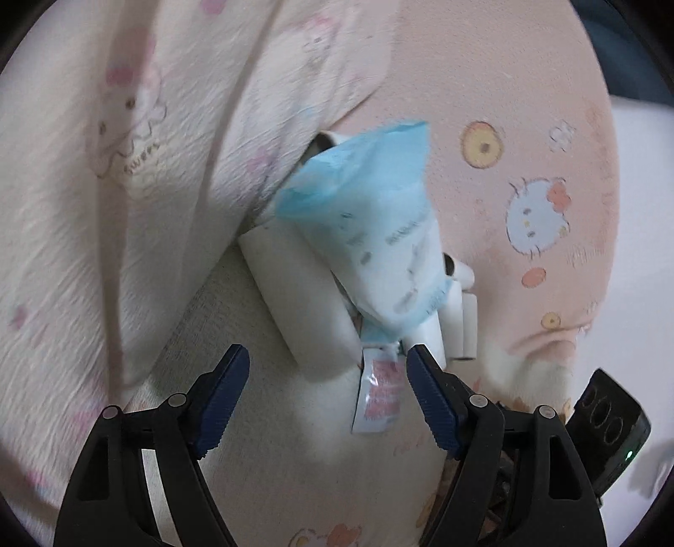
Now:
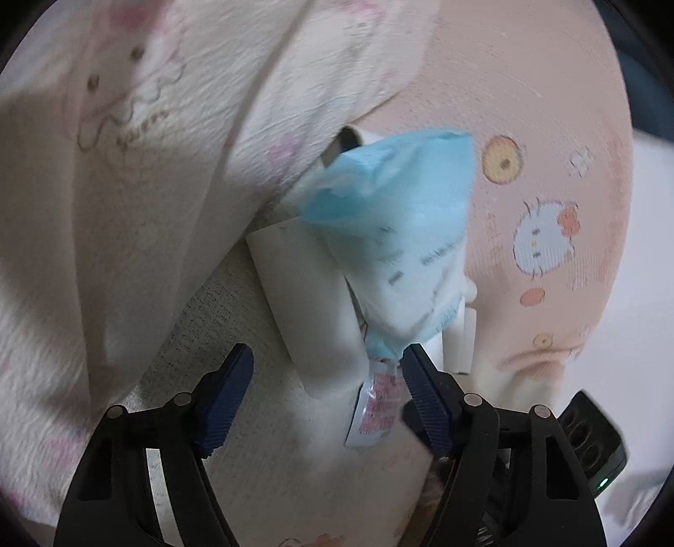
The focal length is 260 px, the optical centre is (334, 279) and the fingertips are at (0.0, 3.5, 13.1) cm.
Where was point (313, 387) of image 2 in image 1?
[310, 371]
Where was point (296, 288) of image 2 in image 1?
[284, 280]
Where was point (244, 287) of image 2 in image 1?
[240, 285]
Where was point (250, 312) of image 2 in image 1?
[247, 306]
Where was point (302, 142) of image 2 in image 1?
[276, 152]
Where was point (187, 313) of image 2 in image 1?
[190, 311]
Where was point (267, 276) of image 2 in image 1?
[258, 272]
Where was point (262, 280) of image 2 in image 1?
[255, 277]
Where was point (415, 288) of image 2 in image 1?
[387, 268]
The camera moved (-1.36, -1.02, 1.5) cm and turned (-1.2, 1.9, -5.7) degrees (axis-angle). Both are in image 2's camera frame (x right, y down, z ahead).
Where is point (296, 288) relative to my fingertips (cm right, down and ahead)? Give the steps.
Same point in image 1: (284, 280)
Lens distortion: small
With the camera's turn undone = (284, 280) rotated by (1.2, -1.9, 5.7) degrees = (275, 269)
Parallax in x = 275 - 296 = -21 px
Pixels from centre = 275 - 334 = -59 px
Depth = (focal length × move right - pixels from centre × move ahead) / parallax = (260 × (-1.36) - (-59) × 1.5) / (-21) = (-353.6 - (-88.5)) / (-21) = -265.1 / (-21) = 12.6 cm
Right of the camera = (x - centre x) × depth / focal length = (296 - 334) × 12.6 / 260 = -1.8 cm
Down from the camera = (y - centre y) × depth / focal length = (288 - 279) × 12.6 / 260 = 0.4 cm
From the fingertips = (right, down, depth) - fingertips = (-1.8, 0.4, 12.6) - (0.0, 3.5, 13.1) = (-1.8, -3.1, -0.5) cm
Between the fingers? no
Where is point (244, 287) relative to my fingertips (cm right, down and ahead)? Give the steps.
Same point in image 1: (240, 285)
Lens distortion: small
With the camera's turn undone = (240, 285) rotated by (1.2, -1.9, 5.7) degrees = (230, 270)
Parallax in y = 270 - 287 = -17 px
Pixels from centre = 270 - 279 = -9 px
Depth = (focal length × move down - pixels from centre × move ahead) / parallax = (260 × (-1.02) - (-9) × 1.5) / (-17) = (-265.2 - (-13.5)) / (-17) = -251.7 / (-17) = 14.8 cm
Right of the camera ≈ -5.3 cm
Down from the camera ≈ 0.5 cm
From the fingertips = (right, down, depth) - fingertips = (-5.3, 0.5, 14.8) - (0.0, 3.5, 13.1) = (-5.3, -3.0, 1.7) cm
Between the fingers? no
